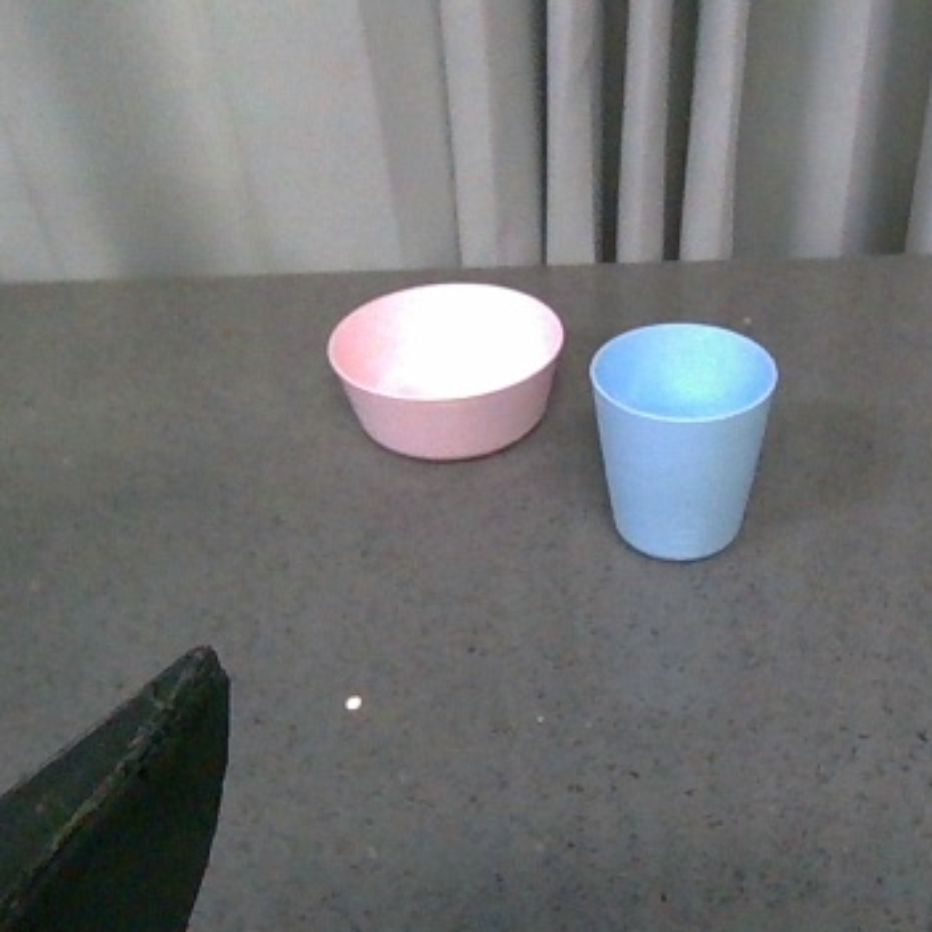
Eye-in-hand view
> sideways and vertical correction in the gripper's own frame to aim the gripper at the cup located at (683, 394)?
0.039 metres to the right; 0.150 metres down.
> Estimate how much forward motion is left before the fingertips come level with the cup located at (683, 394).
0.341 metres.
